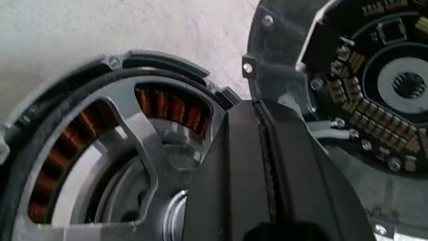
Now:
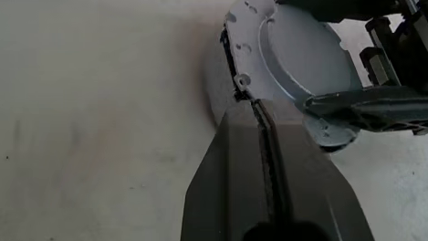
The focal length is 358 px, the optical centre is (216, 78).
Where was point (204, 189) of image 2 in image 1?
on the gripper
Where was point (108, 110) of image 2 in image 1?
out of view
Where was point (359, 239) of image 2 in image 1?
on the gripper
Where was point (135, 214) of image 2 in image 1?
out of view
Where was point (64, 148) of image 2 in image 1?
out of view
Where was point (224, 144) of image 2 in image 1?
on the gripper
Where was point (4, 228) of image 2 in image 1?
out of view
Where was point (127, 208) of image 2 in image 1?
out of view
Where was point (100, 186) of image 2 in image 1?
out of view
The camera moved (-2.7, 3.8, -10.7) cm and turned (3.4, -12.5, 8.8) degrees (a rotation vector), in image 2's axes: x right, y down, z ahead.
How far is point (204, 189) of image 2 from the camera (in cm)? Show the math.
Match in image 1: it moves with the camera, so can't triangulate
Depth by eye ~ 6.5 cm
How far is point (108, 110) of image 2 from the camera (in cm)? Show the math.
Match in image 1: out of view, so can't triangulate
Depth by eye ~ 16.5 cm
